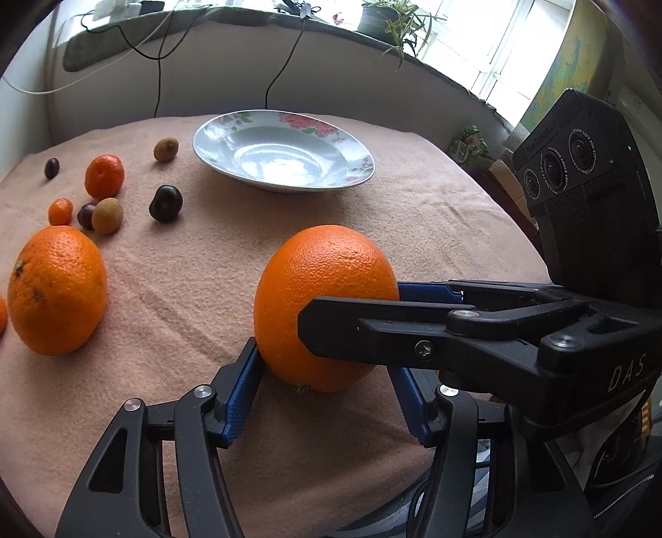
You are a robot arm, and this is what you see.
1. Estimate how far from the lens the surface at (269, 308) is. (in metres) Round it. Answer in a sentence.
Seen from the camera, the surface at (269, 308) lies at a depth of 0.09 m.
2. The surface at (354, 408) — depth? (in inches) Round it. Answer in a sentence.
The surface at (354, 408) has a depth from the camera of 5 in.
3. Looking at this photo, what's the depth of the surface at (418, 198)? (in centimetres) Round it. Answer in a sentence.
The z-distance from the camera to the surface at (418, 198) is 28 cm.
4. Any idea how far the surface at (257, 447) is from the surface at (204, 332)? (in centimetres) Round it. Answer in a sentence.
The actual distance between the surface at (257, 447) and the surface at (204, 332) is close to 6 cm.
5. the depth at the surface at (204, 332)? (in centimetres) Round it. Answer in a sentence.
The z-distance from the camera to the surface at (204, 332) is 12 cm.
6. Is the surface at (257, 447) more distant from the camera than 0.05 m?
yes
